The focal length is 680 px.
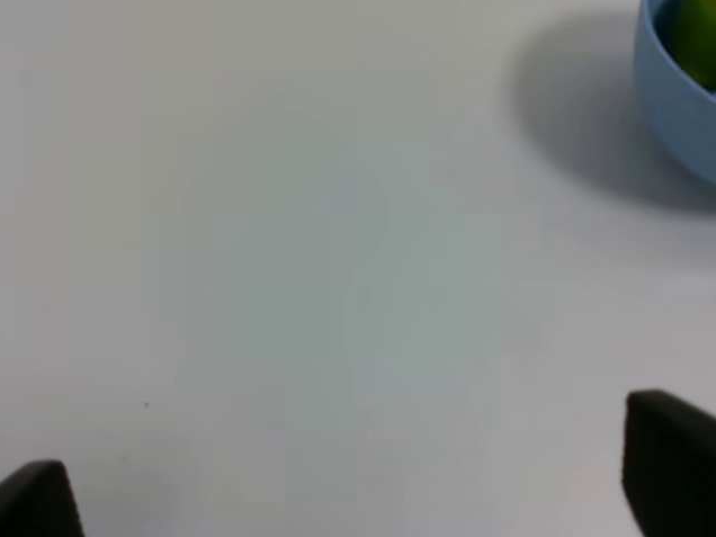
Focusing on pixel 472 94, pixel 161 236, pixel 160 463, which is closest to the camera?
pixel 160 463

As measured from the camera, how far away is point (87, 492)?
321mm

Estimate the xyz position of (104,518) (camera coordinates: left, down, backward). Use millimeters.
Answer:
(115, 114, -314)

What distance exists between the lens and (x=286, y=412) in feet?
1.148

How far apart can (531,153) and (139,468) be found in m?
0.317

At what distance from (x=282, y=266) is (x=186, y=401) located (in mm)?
97

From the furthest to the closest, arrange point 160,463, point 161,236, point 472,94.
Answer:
point 472,94 > point 161,236 > point 160,463

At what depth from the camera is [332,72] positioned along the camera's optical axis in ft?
1.678

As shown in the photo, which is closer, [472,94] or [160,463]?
[160,463]

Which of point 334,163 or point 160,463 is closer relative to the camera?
point 160,463

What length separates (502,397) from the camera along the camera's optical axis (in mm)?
361

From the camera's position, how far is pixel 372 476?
0.333 m

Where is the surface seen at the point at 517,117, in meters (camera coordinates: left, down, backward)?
(-0.114, -0.108, -0.492)

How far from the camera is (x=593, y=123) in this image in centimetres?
49.2

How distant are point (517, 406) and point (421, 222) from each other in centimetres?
13.1

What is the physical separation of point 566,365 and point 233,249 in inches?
7.94

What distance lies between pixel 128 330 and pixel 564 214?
0.273 metres

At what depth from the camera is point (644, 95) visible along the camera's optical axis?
1.324 ft

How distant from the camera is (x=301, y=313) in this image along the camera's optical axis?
1.265 ft

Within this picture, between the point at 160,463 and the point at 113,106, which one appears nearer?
the point at 160,463

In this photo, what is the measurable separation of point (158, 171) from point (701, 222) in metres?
0.350

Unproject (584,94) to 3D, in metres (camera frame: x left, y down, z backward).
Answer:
(-0.168, -0.129, -0.511)

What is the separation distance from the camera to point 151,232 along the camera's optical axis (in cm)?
41.4
